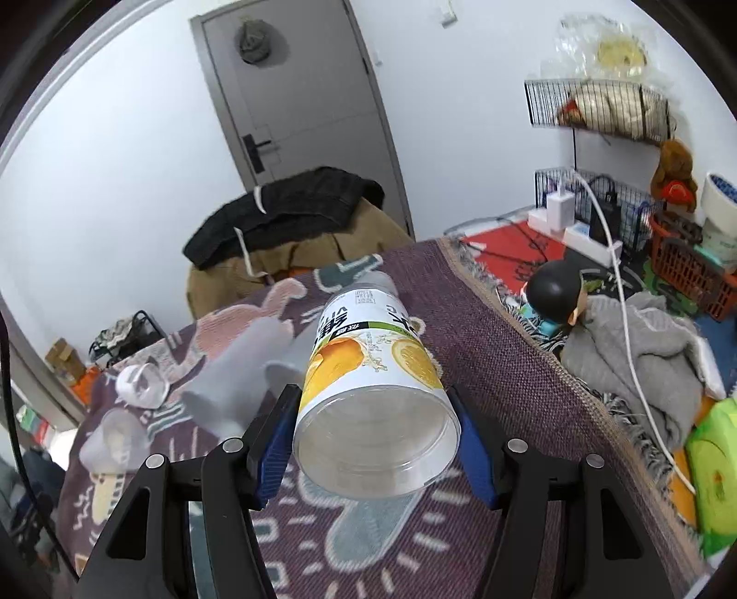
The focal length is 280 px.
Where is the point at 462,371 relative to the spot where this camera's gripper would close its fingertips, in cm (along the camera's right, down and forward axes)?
(8.7, 1.8, 14.0)

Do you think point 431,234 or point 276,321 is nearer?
point 276,321

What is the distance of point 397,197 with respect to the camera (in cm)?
164.0

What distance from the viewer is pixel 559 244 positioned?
0.40 m

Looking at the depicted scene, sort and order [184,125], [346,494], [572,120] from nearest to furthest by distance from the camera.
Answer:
[346,494]
[572,120]
[184,125]

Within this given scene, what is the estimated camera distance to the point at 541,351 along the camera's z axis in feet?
0.80

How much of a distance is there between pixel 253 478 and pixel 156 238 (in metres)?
1.85

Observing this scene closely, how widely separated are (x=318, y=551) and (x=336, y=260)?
49.1 centimetres

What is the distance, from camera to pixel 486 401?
23.5 cm

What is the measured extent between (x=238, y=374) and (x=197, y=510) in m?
0.16

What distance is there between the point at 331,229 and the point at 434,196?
3.132 feet

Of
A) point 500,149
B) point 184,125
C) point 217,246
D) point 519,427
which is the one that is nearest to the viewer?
point 519,427

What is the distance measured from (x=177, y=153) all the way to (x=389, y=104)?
3.923ft

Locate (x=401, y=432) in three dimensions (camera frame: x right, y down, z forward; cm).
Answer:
(1.1, 4.5, 10.5)

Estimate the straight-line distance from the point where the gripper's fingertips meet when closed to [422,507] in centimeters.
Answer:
12.5

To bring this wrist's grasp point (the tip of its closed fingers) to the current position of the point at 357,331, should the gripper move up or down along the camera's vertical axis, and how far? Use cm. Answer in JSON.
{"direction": "up", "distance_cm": 3.1}

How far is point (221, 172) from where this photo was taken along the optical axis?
125.2cm

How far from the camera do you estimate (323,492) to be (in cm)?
20.7

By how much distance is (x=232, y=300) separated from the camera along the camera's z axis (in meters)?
0.62

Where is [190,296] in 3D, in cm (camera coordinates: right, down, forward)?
(-45.1, -5.2, 60.0)

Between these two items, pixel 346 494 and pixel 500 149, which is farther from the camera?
pixel 500 149

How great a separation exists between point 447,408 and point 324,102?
165.4 centimetres

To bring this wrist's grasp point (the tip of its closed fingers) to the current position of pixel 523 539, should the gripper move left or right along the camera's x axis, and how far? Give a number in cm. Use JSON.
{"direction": "right", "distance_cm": 3.0}

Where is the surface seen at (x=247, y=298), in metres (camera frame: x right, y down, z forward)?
(-0.202, -0.029, 0.425)

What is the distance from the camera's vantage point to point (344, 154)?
1409 millimetres

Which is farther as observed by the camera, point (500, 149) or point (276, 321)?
point (500, 149)

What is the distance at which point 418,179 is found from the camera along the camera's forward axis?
1370 millimetres
